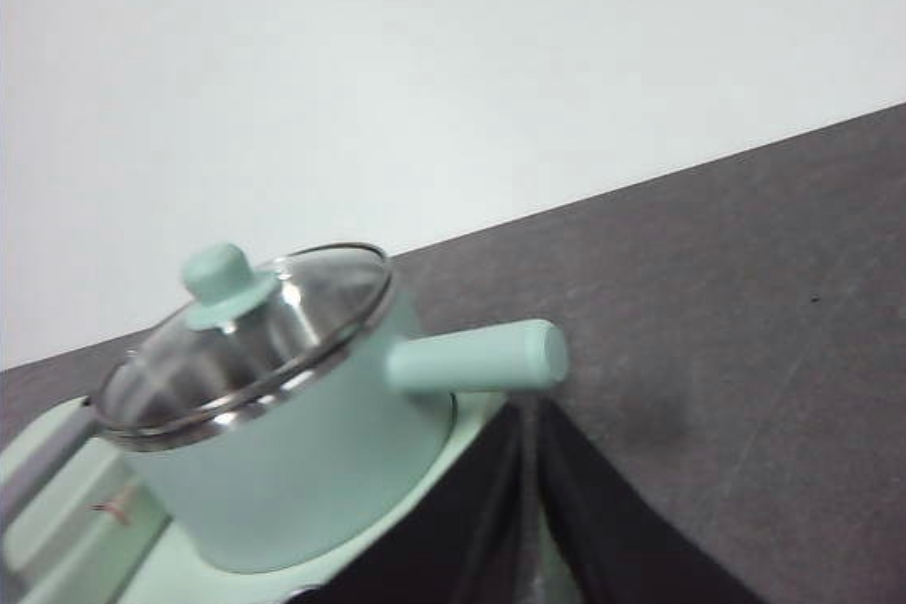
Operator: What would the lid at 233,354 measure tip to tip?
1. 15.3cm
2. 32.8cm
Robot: 1
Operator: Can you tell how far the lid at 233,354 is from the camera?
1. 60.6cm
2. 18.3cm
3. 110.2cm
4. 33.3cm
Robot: 4
